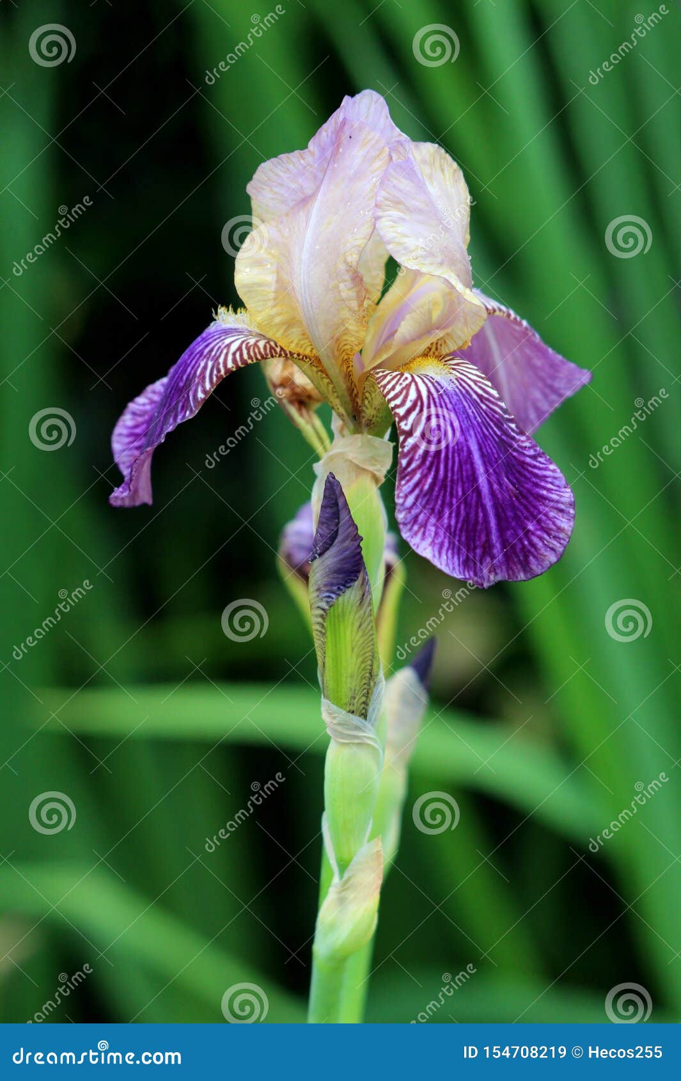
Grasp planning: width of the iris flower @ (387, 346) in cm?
Approximately 11.3 centimeters.
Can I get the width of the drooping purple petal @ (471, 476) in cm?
Looks like 3.4 centimeters.
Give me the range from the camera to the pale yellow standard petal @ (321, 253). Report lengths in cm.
Around 32.8 centimeters.
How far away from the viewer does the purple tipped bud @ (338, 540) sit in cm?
31.4 centimeters, roughly.
